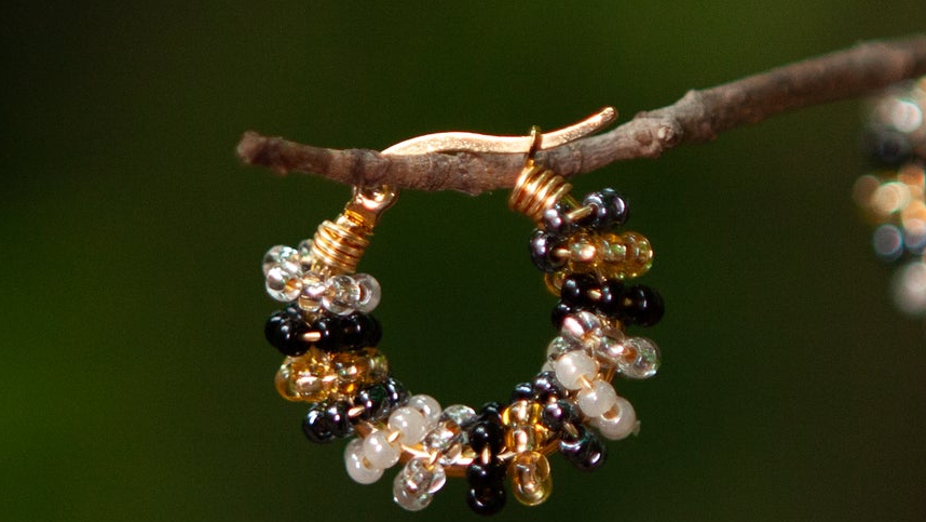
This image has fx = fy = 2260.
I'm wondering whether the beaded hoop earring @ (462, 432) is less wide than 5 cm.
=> yes
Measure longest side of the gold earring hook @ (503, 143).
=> 1.2 cm
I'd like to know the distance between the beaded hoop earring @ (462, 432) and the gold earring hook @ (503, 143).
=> 1.7 cm
